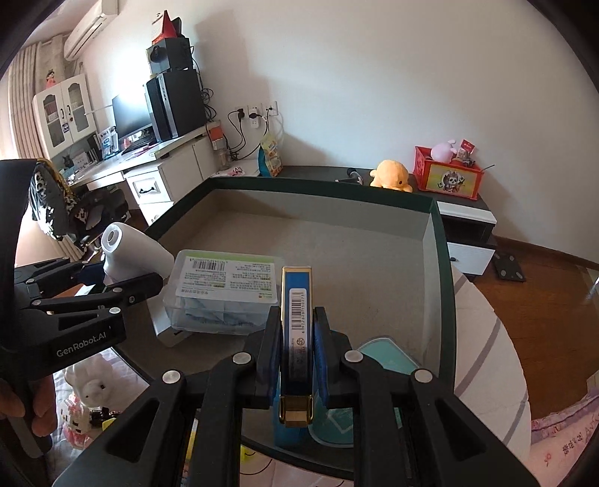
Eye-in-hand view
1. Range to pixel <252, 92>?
39.8in.
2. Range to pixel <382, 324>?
6.5in.
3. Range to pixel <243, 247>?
9.9in.
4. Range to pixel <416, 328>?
6.2in.
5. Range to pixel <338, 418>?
3.3in.
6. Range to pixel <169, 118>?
34.3in.
